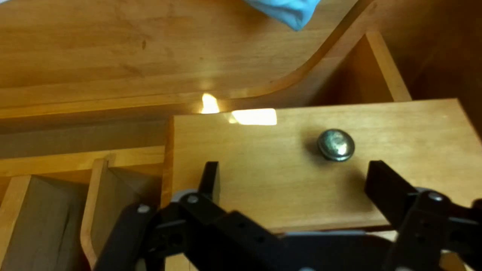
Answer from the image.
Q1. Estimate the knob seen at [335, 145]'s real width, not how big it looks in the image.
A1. I'd say 22 mm.

